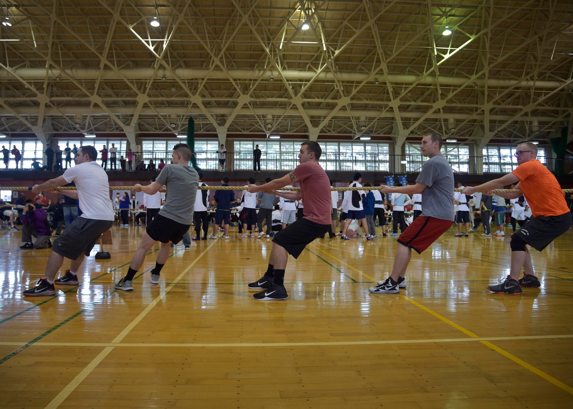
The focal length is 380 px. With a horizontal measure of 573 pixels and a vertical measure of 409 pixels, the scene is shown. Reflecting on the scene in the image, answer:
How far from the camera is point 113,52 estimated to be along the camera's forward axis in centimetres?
2261

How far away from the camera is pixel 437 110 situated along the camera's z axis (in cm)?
2984

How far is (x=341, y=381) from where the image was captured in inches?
87.2

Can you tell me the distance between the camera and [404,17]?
70.2 ft

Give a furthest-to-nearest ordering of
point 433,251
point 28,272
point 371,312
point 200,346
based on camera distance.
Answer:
point 433,251 → point 28,272 → point 371,312 → point 200,346

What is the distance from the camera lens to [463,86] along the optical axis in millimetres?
24625

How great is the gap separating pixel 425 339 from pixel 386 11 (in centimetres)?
2190

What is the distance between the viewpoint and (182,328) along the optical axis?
10.5ft

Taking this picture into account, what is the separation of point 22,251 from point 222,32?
17.4 metres

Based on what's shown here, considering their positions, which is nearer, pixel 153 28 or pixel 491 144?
pixel 153 28

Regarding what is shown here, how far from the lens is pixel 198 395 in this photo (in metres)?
2.04

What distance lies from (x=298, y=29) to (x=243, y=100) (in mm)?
6622

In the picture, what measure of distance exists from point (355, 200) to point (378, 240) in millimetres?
1668

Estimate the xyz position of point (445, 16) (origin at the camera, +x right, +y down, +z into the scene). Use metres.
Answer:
(8.39, -9.94, 19.86)

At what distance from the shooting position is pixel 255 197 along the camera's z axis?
485 inches

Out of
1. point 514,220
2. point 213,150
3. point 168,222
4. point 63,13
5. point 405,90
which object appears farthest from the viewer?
point 213,150

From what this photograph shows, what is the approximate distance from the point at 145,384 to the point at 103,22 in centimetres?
2424

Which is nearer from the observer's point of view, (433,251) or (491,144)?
(433,251)

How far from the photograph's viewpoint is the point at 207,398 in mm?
2016

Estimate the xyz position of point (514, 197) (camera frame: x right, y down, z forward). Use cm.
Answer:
(307, -9, 507)

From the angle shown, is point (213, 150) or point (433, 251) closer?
point (433, 251)

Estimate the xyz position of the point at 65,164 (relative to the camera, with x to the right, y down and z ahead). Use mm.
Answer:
(-16696, -3026, 28406)

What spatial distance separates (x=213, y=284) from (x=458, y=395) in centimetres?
357
